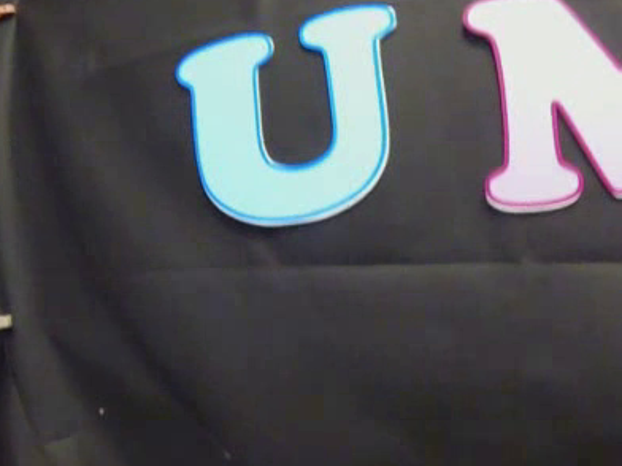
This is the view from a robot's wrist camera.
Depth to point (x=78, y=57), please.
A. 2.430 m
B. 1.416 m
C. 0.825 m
C
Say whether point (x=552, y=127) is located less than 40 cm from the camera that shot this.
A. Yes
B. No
B
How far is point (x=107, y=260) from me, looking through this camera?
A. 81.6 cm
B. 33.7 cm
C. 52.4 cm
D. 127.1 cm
A
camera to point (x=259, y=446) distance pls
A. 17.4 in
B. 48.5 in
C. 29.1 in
C
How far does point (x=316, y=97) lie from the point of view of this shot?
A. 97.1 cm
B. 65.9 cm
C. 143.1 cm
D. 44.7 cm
B
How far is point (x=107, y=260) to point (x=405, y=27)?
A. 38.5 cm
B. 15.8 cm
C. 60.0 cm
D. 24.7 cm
C
